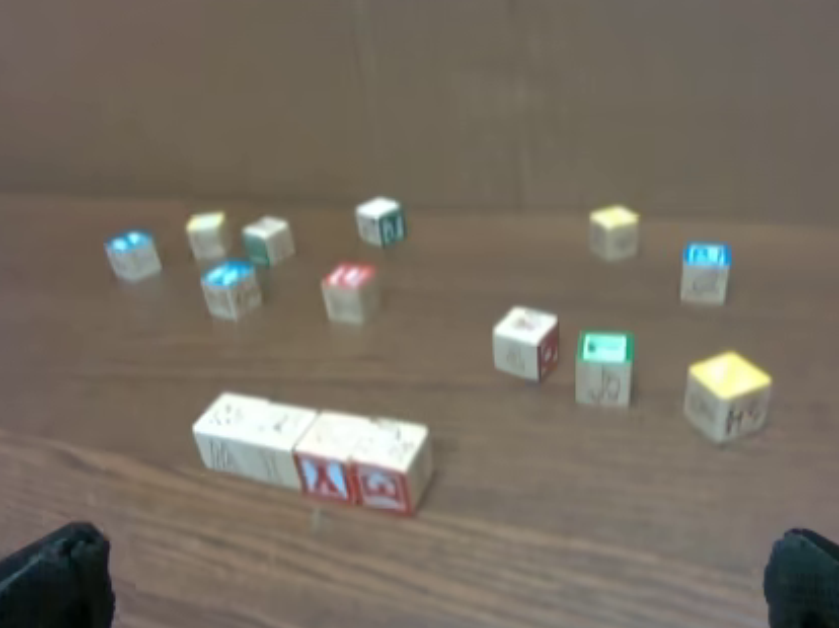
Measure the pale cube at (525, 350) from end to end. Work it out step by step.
True size ≈ 4.2 cm
Endpoints: (525, 308), (525, 377)
Size in the image = 377 - 308 = 69 px
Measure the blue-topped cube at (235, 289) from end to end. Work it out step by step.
True size ≈ 4.0 cm
Endpoints: (205, 299), (257, 282)
Size in the image = √((257 - 205)² + (299 - 282)²) = 55 px
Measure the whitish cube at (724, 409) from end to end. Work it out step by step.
True size ≈ 4.8 cm
Endpoints: (720, 443), (733, 352)
Size in the image = √((733 - 720)² + (443 - 352)²) = 92 px
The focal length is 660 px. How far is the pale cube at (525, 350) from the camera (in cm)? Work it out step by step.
Distance from the camera = focal length × true size / size in the image = 660 × 4.2 / 69 = 40.2 cm
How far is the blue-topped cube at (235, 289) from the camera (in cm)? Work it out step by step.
Distance from the camera = focal length × true size / size in the image = 660 × 4.0 / 55 = 48.0 cm
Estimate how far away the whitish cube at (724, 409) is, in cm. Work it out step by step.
Distance from the camera = focal length × true size / size in the image = 660 × 4.8 / 92 = 34.4 cm
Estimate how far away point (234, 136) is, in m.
0.698
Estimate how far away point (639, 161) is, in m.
0.567
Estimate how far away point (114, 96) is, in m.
0.730
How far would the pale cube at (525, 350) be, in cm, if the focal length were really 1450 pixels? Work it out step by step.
Distance from the camera = focal length × true size / size in the image = 1450 × 4.2 / 69 = 88.3 cm
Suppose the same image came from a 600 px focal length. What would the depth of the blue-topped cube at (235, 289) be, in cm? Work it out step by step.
Distance from the camera = focal length × true size / size in the image = 600 × 4.0 / 55 = 43.6 cm
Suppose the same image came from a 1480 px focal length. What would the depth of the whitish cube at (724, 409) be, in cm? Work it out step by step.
Distance from the camera = focal length × true size / size in the image = 1480 × 4.8 / 92 = 77.2 cm
